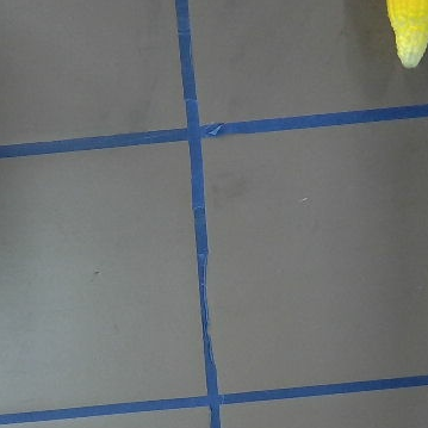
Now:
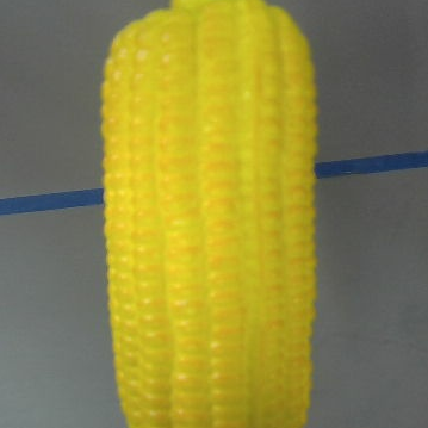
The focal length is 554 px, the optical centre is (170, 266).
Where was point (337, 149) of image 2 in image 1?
out of view
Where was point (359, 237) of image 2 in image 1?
out of view
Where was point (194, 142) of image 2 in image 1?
out of view
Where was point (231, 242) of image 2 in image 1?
out of view
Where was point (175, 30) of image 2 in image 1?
out of view
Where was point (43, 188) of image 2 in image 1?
out of view
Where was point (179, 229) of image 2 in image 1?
out of view
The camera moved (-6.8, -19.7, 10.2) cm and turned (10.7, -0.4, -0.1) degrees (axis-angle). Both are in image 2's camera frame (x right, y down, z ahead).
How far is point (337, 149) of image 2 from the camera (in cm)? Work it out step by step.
Same point in image 1: out of view, so can't triangulate
Depth ≈ 35.3 cm
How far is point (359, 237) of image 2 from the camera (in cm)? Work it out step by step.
Same point in image 1: out of view, so can't triangulate
Depth ≈ 35.8 cm
